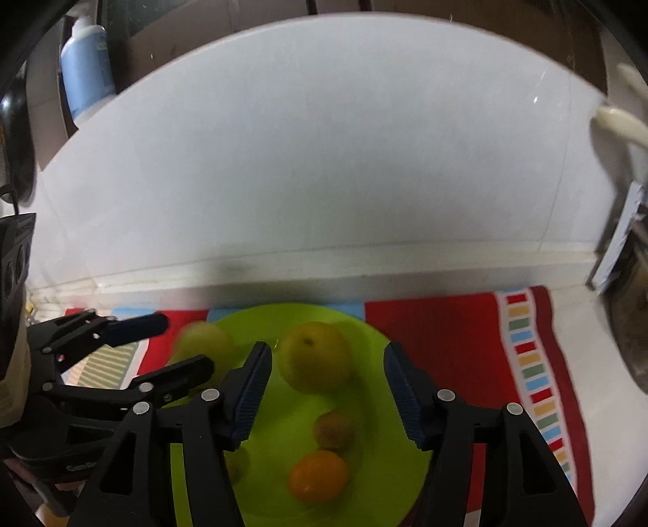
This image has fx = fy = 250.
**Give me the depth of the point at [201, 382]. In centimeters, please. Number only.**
12.4

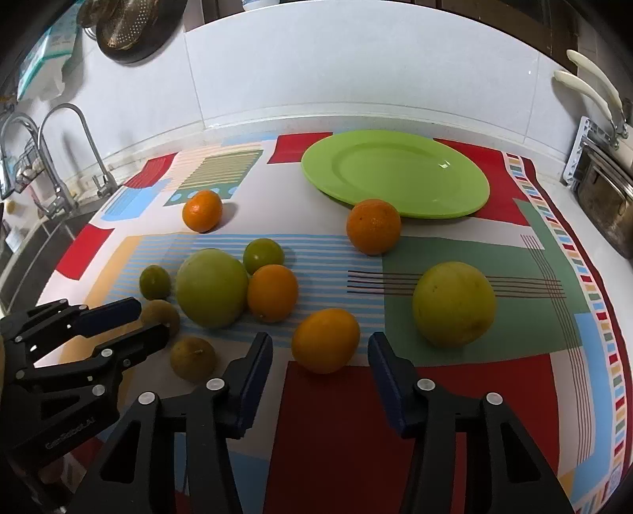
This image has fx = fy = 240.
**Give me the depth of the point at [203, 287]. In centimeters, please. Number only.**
12.3

